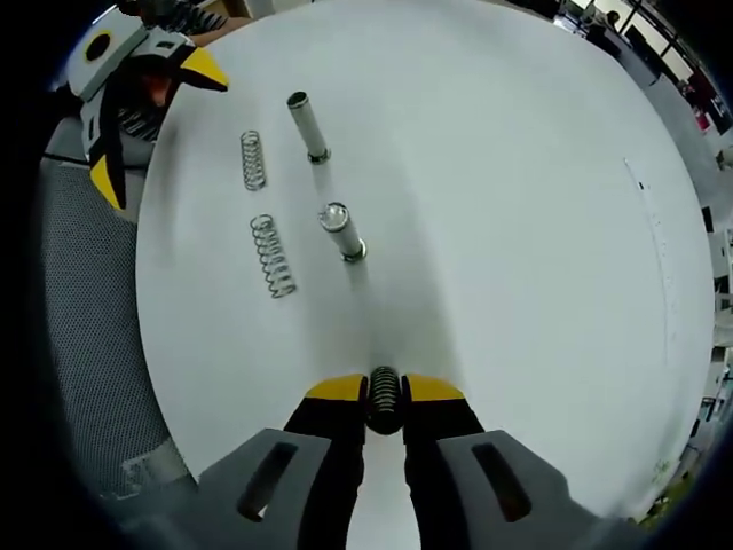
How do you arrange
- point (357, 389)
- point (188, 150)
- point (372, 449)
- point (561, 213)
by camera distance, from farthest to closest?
1. point (188, 150)
2. point (561, 213)
3. point (372, 449)
4. point (357, 389)

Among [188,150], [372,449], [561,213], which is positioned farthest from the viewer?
[188,150]

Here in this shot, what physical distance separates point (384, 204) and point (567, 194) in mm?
154

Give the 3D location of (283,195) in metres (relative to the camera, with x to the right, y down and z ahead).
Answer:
(-0.061, -0.053, 0.150)

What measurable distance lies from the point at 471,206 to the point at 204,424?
0.254 meters

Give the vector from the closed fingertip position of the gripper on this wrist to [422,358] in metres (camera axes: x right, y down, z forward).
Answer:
(0.023, -0.014, 0.005)

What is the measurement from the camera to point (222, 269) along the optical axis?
0.144 metres

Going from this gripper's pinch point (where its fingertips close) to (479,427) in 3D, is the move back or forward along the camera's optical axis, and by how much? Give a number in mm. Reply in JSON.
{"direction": "back", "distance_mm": 64}

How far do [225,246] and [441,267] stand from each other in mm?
145

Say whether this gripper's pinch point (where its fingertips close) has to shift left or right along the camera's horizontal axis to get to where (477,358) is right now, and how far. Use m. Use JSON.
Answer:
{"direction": "right", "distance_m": 0.057}

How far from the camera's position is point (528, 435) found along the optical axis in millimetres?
117

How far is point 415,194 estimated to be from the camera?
5.76 inches

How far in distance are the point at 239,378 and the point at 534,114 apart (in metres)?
0.333

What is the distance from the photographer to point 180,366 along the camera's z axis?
135 mm

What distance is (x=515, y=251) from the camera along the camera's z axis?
5.45 inches

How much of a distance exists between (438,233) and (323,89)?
163 millimetres

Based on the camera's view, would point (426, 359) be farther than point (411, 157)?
No

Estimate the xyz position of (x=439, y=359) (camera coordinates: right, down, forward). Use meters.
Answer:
(0.037, 0.049, 0.130)

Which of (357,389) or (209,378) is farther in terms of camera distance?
(209,378)

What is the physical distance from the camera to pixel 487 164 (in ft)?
0.489

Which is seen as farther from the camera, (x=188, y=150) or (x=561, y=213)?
(x=188, y=150)

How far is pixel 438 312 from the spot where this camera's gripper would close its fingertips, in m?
0.052

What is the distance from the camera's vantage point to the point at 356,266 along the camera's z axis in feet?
0.460

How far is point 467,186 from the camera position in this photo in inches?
5.77

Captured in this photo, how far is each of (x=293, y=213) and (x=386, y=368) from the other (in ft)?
0.361

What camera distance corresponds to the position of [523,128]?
155 mm

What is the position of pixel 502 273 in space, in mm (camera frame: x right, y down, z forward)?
(79, 0, 137)
